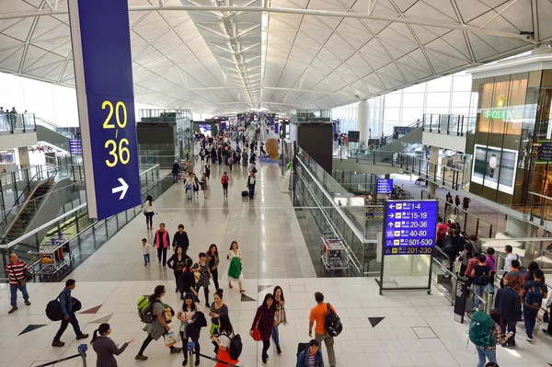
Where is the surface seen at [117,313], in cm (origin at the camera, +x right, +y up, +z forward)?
(-335, -274, 822)

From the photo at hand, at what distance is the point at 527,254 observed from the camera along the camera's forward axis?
33.2 ft

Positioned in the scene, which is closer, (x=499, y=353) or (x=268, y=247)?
(x=499, y=353)

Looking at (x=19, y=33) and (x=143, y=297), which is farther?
(x=19, y=33)

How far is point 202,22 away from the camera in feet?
85.9

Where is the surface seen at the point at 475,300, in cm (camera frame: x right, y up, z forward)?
(417, -245, 814)

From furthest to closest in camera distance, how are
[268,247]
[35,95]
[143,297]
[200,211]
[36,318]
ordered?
1. [35,95]
2. [200,211]
3. [268,247]
4. [36,318]
5. [143,297]

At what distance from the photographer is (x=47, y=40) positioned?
24.8m

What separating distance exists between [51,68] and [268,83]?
44937 millimetres

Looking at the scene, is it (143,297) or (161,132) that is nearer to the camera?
(143,297)

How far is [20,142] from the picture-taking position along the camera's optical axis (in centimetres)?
2189

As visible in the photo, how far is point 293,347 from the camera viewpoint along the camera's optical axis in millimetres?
6898

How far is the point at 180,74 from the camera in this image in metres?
49.8

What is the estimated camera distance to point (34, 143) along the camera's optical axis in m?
23.4

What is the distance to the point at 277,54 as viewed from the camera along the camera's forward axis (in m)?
42.0

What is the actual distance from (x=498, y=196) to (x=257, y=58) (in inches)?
1254

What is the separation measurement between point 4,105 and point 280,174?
30.5m

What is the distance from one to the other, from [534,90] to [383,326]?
1127 cm

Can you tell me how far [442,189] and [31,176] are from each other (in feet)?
96.9

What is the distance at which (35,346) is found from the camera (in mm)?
6969

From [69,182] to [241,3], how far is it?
13.7m

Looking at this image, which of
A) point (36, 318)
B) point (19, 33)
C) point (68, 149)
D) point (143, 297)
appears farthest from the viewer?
point (68, 149)

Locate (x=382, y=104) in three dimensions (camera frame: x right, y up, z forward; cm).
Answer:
(1334, 993, 4881)
